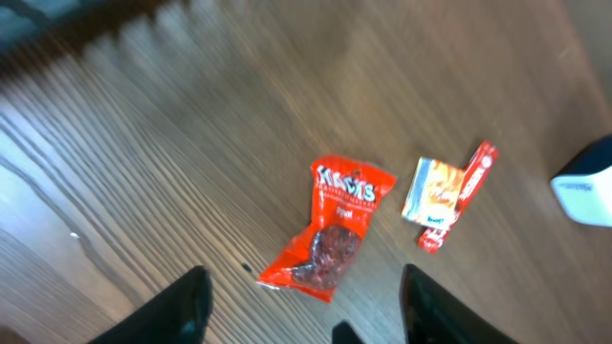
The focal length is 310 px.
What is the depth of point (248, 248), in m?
0.34
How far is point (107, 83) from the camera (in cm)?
28.7
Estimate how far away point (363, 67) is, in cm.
34.8
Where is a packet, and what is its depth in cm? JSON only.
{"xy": [309, 268], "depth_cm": 29.9}
